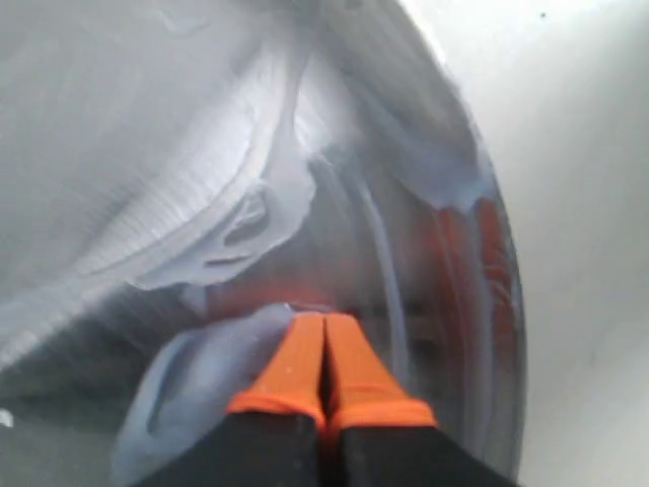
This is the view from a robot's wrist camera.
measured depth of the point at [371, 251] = 0.13 m.
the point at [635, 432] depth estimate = 0.16 m.
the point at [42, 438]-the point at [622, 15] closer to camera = The point at [42, 438].
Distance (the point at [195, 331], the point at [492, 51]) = 0.11 m.
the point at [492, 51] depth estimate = 0.14 m.
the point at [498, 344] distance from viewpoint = 0.14 m.
